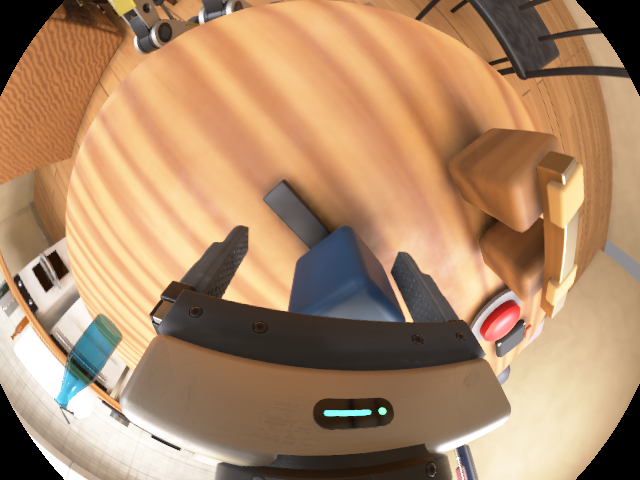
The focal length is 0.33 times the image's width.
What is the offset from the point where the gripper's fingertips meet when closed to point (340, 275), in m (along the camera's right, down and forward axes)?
(0.008, 0.011, -0.038)

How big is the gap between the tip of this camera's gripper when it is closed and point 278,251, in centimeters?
6.0

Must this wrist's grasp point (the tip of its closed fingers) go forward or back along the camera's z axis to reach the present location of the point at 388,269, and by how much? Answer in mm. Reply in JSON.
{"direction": "forward", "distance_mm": 53}

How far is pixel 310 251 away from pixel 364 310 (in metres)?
0.08

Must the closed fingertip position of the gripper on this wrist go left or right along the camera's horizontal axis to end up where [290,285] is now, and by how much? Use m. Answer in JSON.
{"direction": "left", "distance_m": 0.033}

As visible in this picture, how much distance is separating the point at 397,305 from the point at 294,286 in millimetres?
71

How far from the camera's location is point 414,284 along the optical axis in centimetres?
12.0

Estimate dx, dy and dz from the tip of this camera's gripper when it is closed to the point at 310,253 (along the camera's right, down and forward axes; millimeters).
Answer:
(-11, 3, 16)

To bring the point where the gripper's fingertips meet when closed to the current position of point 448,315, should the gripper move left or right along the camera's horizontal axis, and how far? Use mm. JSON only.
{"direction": "right", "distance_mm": 63}

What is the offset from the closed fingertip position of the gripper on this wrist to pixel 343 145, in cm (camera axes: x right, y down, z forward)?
(1.5, -8.2, 0.2)

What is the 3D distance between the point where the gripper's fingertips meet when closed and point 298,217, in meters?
0.04

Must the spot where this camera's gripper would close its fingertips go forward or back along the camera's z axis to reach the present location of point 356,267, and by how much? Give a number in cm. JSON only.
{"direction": "back", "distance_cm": 4.0}

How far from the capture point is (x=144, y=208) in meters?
0.17

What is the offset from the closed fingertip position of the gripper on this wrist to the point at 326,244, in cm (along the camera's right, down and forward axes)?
(0.2, -0.5, 0.7)

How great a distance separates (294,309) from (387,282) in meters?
0.07

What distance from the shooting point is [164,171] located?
158mm

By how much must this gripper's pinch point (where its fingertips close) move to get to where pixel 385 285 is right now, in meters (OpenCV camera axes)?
(0.040, 0.022, -0.021)

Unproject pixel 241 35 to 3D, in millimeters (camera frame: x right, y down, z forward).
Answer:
(-65, -170, 107)

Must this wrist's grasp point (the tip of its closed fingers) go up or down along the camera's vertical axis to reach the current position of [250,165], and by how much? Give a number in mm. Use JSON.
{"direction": "up", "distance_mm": 69}

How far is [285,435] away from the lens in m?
0.03
